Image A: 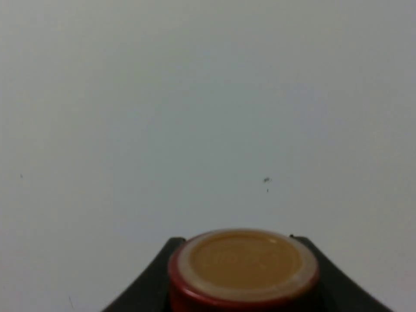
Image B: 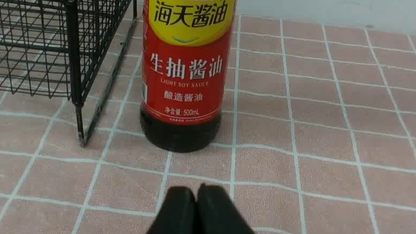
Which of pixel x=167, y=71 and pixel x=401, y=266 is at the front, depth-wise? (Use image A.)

It looks like pixel x=401, y=266 is nearer.

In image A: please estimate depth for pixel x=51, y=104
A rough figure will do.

About 38 centimetres.

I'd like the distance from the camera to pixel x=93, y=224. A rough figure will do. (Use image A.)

Maybe 38 centimetres.

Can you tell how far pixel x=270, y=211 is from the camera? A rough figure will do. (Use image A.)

Pixel x=270, y=211 sits about 29 centimetres away.

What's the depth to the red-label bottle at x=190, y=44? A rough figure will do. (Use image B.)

32 centimetres or so.

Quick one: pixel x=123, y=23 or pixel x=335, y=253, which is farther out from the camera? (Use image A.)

Pixel x=123, y=23 sits farther back.

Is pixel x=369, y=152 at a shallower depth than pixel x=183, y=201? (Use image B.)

no

